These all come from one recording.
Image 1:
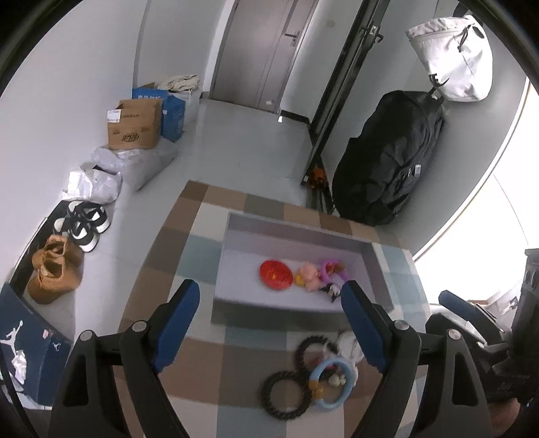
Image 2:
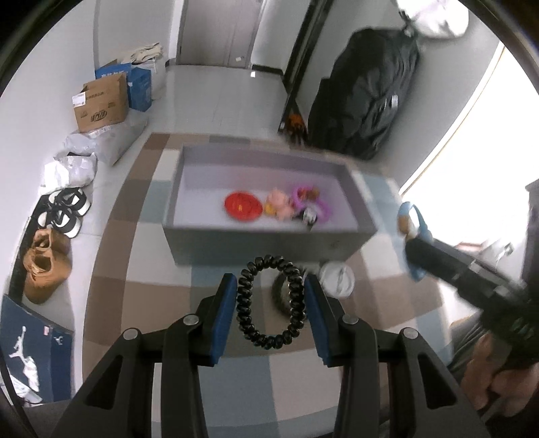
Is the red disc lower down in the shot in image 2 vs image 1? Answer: No.
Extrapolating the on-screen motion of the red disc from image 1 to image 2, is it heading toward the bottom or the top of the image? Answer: The top.
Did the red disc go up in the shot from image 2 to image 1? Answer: No.
